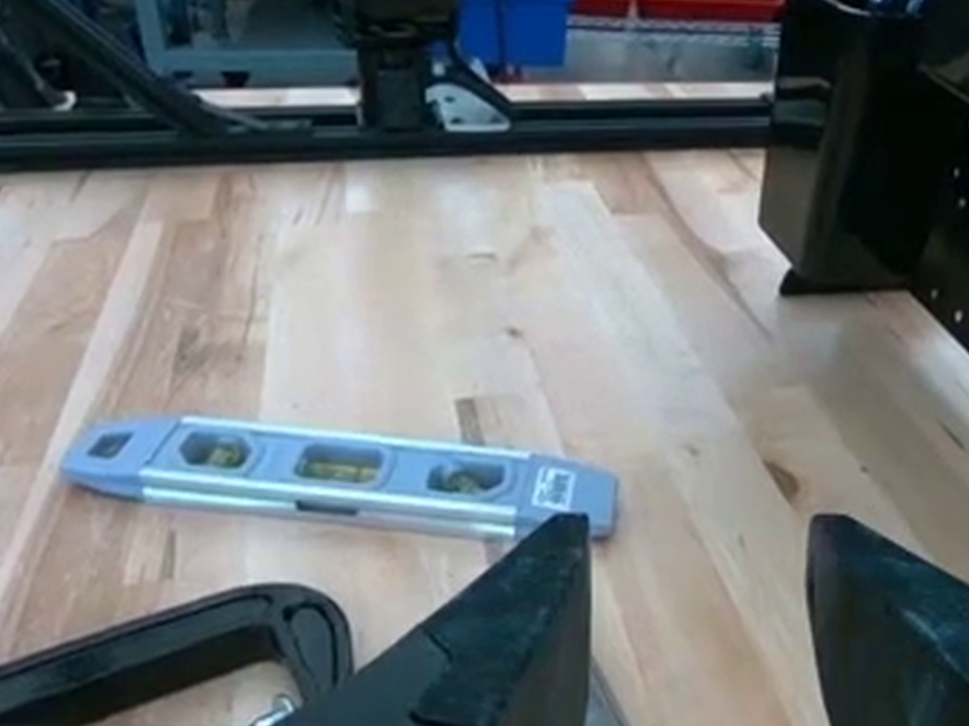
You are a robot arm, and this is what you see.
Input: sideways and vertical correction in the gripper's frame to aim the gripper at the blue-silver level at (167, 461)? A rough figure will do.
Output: 0.19 m left; 0.11 m down
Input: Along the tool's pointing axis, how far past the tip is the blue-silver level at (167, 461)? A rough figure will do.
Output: around 0.24 m
